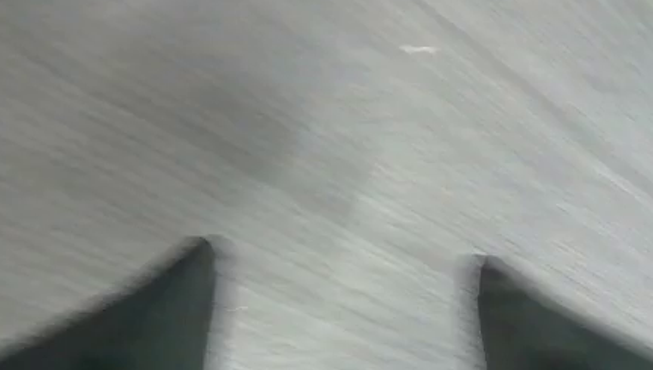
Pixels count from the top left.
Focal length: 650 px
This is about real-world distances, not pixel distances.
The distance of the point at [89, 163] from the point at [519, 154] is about 0.139 m.
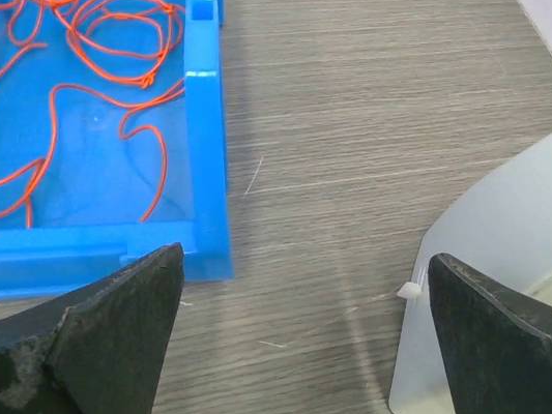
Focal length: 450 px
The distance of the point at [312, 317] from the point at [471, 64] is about 0.221 m.
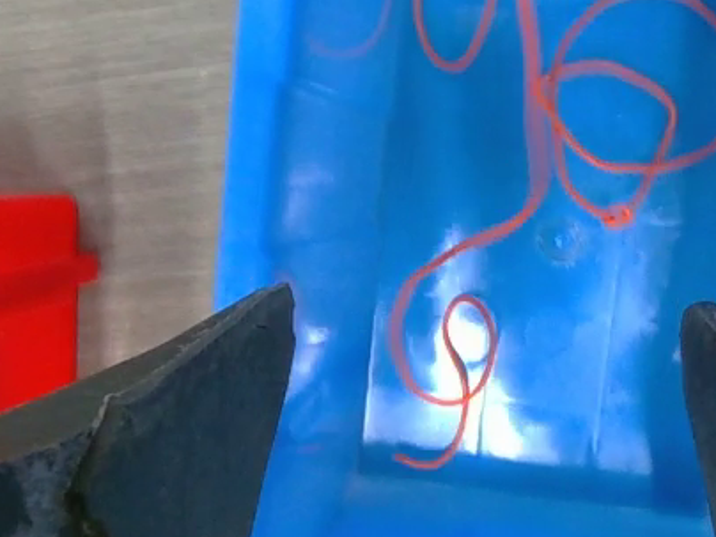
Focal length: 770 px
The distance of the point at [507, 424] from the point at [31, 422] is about 0.202 m.
